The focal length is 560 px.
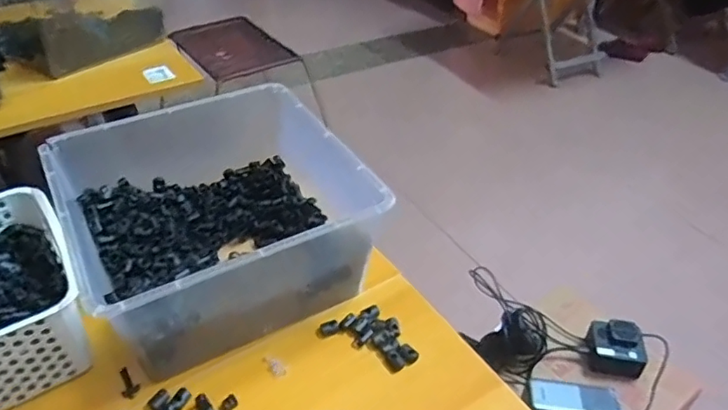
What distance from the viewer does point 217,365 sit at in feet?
1.870

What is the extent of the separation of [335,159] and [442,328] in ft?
0.737

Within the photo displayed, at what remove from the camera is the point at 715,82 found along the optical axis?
6.876ft

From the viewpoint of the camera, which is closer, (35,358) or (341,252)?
(35,358)

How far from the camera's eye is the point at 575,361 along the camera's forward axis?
898 millimetres

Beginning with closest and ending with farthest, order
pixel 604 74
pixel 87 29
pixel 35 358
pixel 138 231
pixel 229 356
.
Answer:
pixel 35 358, pixel 229 356, pixel 138 231, pixel 87 29, pixel 604 74

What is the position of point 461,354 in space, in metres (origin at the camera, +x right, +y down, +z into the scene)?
(0.101, 0.153, 0.579)

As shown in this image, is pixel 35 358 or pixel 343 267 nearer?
pixel 35 358

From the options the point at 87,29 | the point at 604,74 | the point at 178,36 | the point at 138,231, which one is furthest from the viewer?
the point at 604,74

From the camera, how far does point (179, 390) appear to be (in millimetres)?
546

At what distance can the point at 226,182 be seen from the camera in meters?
0.757

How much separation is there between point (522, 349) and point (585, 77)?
1.594m

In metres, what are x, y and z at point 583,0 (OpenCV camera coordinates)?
(0.914, -0.852, 2.346)

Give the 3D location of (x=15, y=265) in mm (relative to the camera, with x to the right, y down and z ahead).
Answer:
(-363, 62, 585)

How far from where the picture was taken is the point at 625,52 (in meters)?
2.145

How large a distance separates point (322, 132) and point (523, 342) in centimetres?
46.5

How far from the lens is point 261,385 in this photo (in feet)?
1.837

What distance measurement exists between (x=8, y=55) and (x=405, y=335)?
38.72 inches

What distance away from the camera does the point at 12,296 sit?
0.543m

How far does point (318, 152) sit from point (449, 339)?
0.267 metres

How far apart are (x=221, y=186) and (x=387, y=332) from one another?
0.308 metres

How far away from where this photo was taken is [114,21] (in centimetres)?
108.7
